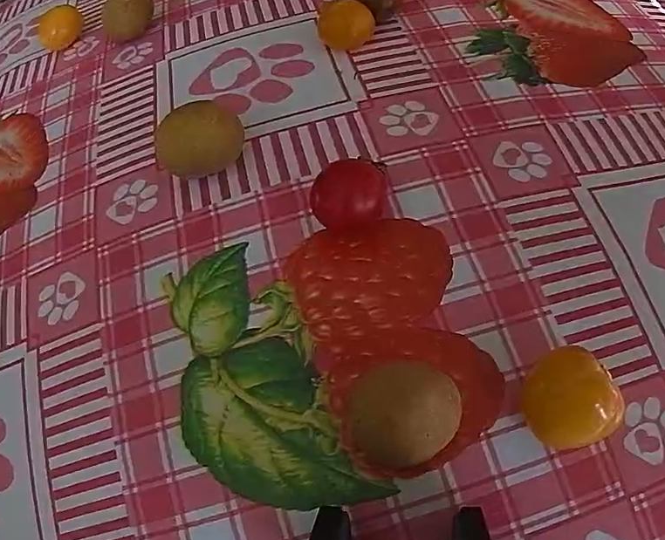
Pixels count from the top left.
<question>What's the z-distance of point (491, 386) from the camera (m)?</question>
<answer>0.133 m.</answer>
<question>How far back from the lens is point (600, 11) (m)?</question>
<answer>0.215 m.</answer>
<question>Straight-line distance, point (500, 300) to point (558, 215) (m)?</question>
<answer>0.037 m.</answer>
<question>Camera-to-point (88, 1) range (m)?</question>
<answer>0.269 m.</answer>
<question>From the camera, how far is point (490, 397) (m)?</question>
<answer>0.131 m.</answer>
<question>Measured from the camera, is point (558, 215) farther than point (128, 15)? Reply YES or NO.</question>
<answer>NO.</answer>
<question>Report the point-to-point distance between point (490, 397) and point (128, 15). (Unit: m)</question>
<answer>0.224 m.</answer>
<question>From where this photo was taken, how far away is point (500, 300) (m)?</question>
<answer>0.144 m.</answer>
